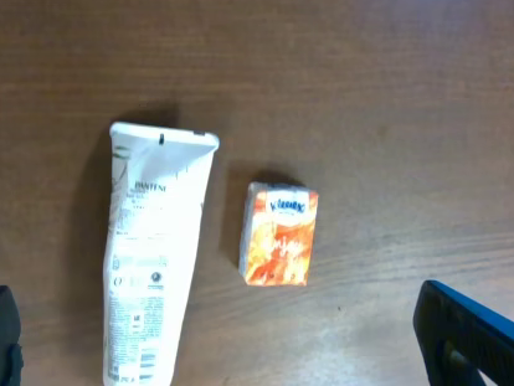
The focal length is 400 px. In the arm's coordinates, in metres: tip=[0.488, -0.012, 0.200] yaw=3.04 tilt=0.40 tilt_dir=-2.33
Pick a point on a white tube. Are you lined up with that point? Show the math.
White tube: at (162, 155)
Where the gripper would land: (149, 177)
Error right in the image: about 0.009 m
Error up in the image: about 0.014 m
Image right, in the arm's axes = (cos(yaw), sin(yaw)) = (cos(3.04), sin(3.04)) = (-0.995, 0.101)
Image up, in the arm's axes = (-sin(yaw), cos(yaw)) = (-0.101, -0.995)
Move = error right * image right + error up * image up = 0.009 * (-0.995, 0.101) + 0.014 * (-0.101, -0.995) = (-0.010, -0.013) m
Goal = tip + move = (0.488, -0.012) + (-0.010, -0.013) = (0.478, -0.025) m
Distance to move = sqrt((-0.010)^2 + (-0.013)^2) = 0.016 m
Lined up (within 0.02 m)? 0.016 < 0.02, so yes
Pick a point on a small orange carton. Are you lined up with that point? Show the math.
Small orange carton: at (281, 204)
Where the gripper would land: (149, 177)
Error right in the image: about 0.097 m
Error up in the image: about -0.024 m
Image right, in the arm's axes = (cos(yaw), sin(yaw)) = (cos(3.04), sin(3.04)) = (-0.995, 0.101)
Image up, in the arm's axes = (-sin(yaw), cos(yaw)) = (-0.101, -0.995)
Move = error right * image right + error up * image up = 0.097 * (-0.995, 0.101) + (-0.024) * (-0.101, -0.995) = (-0.094, 0.034) m
Goal = tip + move = (0.488, -0.012) + (-0.094, 0.034) = (0.394, 0.022) m
Distance to move = sqrt((-0.094)^2 + 0.034^2) = 0.100 m
Lined up (within 0.02 m)? 0.100 >= 0.02, so no
